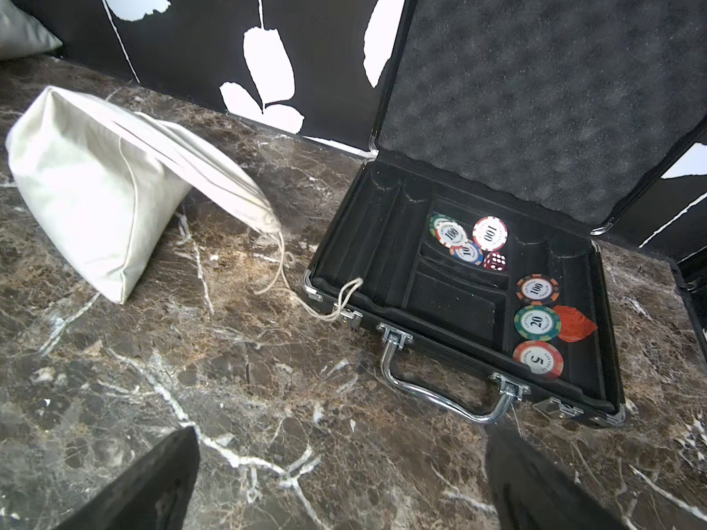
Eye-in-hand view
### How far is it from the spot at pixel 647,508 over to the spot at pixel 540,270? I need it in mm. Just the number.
210

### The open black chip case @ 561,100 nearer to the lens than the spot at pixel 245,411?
No.

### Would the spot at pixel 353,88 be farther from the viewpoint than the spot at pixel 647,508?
Yes.

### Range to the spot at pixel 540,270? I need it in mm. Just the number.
352

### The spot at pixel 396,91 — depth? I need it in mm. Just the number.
351

